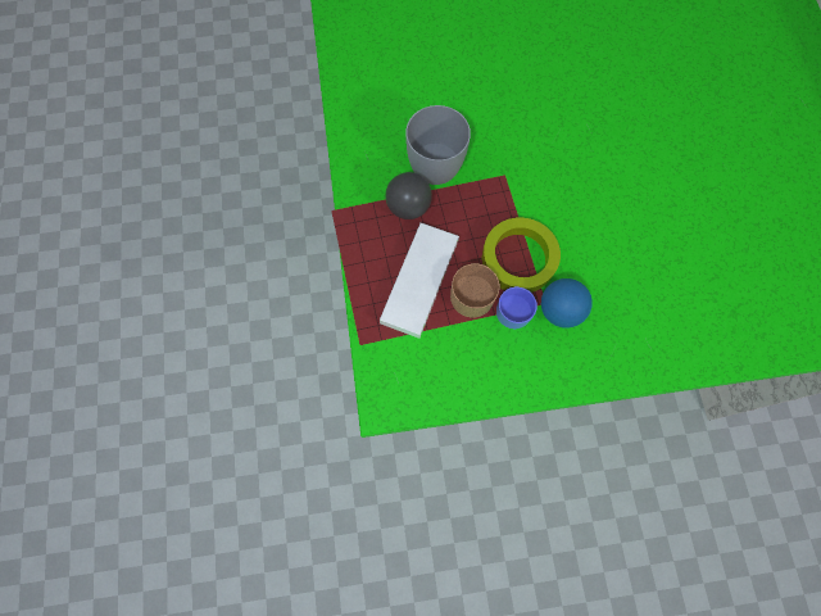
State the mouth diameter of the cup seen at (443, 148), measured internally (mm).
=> 86
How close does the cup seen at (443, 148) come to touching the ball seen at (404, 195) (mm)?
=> 8
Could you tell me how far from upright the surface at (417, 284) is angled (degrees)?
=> 90
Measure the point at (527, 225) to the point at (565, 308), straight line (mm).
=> 145
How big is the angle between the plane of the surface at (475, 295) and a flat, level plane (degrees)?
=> 0
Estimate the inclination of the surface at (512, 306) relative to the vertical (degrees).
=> 90
